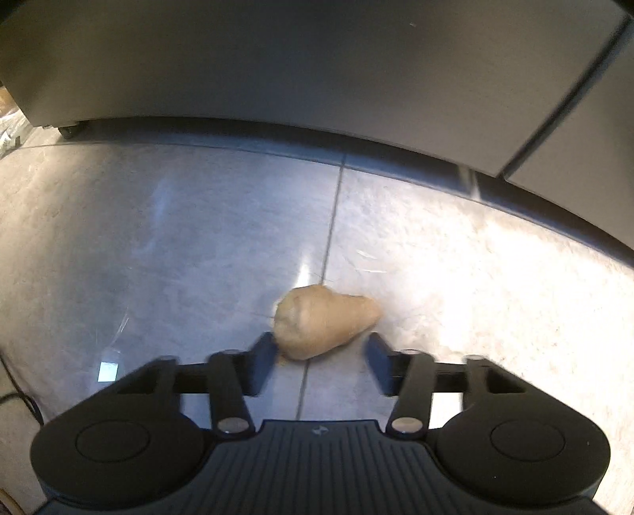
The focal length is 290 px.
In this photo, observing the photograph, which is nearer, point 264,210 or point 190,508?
point 190,508

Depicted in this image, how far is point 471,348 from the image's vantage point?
0.16 m

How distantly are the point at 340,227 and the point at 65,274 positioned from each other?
0.20 meters

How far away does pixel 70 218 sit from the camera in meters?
0.17

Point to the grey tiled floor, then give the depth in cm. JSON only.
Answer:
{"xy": [158, 246], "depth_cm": 17.1}

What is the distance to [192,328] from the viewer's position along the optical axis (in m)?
0.16

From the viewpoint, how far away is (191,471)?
1.66 inches

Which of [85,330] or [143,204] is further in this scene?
[143,204]

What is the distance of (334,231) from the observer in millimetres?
184

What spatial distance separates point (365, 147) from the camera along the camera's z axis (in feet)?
0.69

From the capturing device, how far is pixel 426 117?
0.15 meters

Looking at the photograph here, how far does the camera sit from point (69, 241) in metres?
0.17

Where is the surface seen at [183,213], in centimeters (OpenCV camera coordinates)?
(-9.0, -3.7, 18.0)

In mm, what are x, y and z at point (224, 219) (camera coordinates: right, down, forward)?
(-60, -31, 181)

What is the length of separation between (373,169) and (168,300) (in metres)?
0.16

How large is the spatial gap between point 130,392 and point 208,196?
147mm

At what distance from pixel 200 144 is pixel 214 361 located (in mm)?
178

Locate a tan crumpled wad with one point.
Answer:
[325, 321]

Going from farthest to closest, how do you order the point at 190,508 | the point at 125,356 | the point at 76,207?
the point at 76,207 → the point at 125,356 → the point at 190,508
